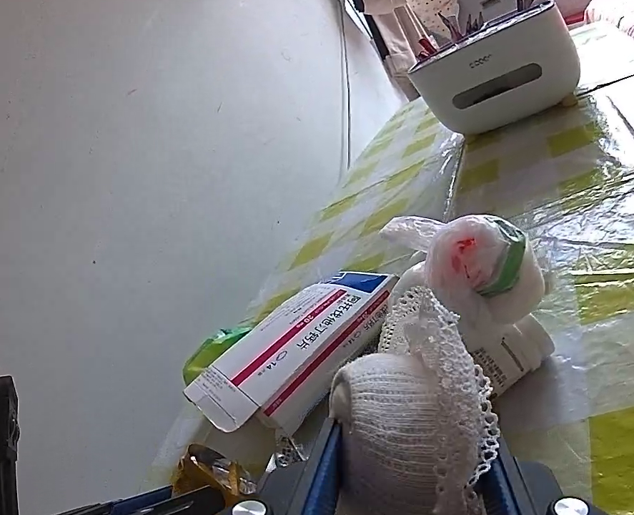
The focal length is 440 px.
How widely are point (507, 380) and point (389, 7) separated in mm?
1655

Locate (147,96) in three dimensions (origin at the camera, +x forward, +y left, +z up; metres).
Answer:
(0.795, 0.349, 0.324)

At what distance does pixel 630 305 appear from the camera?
174mm

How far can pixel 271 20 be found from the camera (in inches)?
45.85

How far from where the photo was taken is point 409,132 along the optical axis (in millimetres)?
769

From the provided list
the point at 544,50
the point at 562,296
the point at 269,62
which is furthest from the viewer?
the point at 269,62

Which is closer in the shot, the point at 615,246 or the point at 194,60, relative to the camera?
the point at 615,246

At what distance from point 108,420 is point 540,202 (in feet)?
2.036

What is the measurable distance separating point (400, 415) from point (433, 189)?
1.320ft

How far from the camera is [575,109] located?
41.2cm

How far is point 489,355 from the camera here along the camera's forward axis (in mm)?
178

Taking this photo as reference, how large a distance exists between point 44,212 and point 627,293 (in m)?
0.728

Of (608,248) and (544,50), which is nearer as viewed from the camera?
(608,248)

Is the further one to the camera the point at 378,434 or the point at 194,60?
the point at 194,60

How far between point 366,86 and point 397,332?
1467mm

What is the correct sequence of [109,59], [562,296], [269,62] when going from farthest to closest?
1. [269,62]
2. [109,59]
3. [562,296]

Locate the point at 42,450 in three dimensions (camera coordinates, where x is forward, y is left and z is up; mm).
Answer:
(484, 400, -242)

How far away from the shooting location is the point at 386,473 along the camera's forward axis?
0.096 metres

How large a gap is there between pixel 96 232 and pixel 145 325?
6.75 inches

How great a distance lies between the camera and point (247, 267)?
0.857 meters

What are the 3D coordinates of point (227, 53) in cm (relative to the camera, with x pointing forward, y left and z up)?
(99.5, 24.0, 50.4)

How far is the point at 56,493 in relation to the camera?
47.1 cm

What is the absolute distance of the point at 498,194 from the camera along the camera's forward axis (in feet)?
1.185
